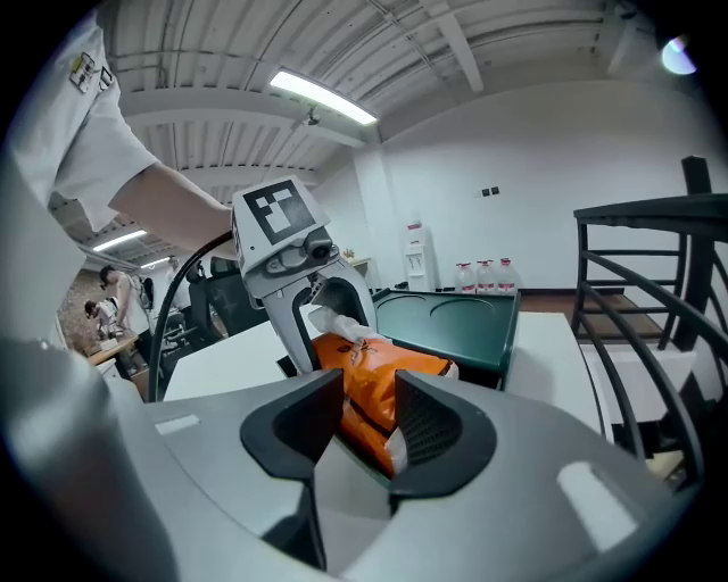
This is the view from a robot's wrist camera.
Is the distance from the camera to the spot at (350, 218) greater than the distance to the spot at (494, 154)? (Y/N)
Y.
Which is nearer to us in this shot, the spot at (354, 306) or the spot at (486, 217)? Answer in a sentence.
Looking at the spot at (354, 306) and the spot at (486, 217), what sits nearer the lens is the spot at (354, 306).
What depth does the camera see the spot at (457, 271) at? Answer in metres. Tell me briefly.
The spot at (457, 271) is at a depth of 2.08 m.
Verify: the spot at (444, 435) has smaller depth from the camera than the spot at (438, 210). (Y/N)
Y.
